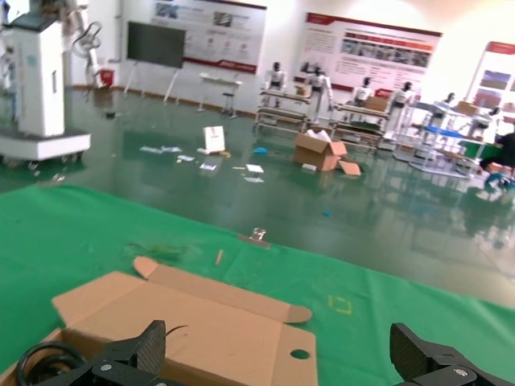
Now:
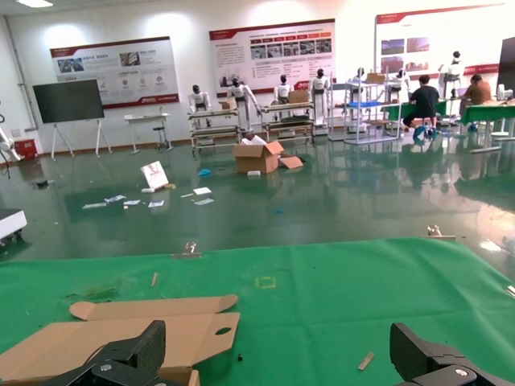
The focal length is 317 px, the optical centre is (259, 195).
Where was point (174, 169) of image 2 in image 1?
[230, 138]
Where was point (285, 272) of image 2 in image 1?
[362, 299]
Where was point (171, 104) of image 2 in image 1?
[248, 74]
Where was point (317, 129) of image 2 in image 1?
[384, 142]
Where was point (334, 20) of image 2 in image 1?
[441, 35]
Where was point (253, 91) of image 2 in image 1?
[332, 85]
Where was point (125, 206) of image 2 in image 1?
[179, 159]
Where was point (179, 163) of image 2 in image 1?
[238, 134]
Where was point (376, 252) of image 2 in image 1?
[470, 314]
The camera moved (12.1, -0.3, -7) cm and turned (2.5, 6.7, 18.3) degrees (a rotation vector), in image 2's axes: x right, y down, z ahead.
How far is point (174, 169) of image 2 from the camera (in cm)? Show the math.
In image 1: (230, 138)
Lens distortion: small
With the camera's turn undone = (230, 138) rotated by (-2.5, -6.7, -18.3) degrees = (178, 169)
Parallax in x = 178 - 174 = 4 px, too small to triangulate
Depth by eye ≈ 532.1 cm
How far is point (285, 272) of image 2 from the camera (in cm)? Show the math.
In image 1: (362, 299)
Lens distortion: small
With the camera's turn undone = (362, 299) rotated by (-2.5, -6.7, -18.3) degrees = (353, 279)
Parallax in x = 353 - 285 = 68 px
Pixels from centre = 353 - 259 = 94 px
Depth = (focal length * move right - pixels from centre * move ahead) / parallax = (317 * 12.1 - 94 * (-7)) / 68 = (3835.7 - (-658)) / 68 = 4493.7 / 68 = 66.1 cm
